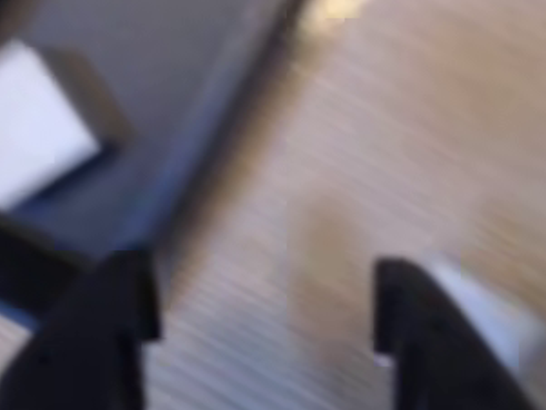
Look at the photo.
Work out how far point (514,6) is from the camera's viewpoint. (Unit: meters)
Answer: 0.164 m
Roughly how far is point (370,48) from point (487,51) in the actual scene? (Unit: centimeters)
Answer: 3.0 cm
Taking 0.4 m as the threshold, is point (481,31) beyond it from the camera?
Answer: no
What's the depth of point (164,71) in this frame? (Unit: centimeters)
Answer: 16.7 cm
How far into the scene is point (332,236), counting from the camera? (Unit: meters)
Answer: 0.169 m
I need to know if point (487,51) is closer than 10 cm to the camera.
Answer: no
